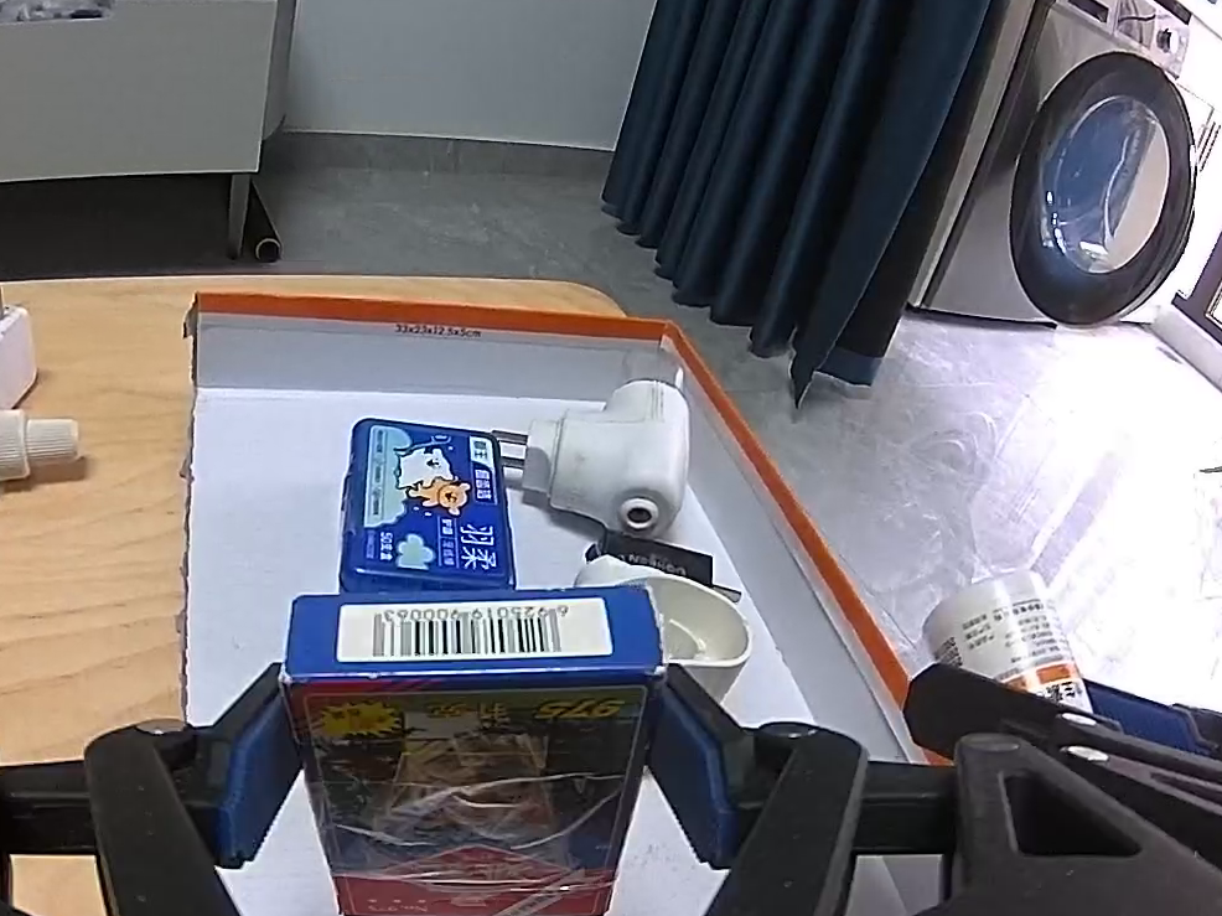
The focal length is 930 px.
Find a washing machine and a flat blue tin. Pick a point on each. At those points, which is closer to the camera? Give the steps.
Washing machine: pixel (1102, 185), depth ≈ 137.2 cm
Flat blue tin: pixel (426, 510), depth ≈ 32.5 cm
Compare the depths: 32.5 < 137.2
Closer to the camera: flat blue tin
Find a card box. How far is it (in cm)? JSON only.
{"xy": [474, 743], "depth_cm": 13.9}
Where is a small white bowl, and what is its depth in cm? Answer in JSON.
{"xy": [699, 627], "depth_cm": 28.1}
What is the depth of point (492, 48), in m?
1.599
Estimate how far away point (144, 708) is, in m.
0.277
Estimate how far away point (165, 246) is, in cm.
129.6
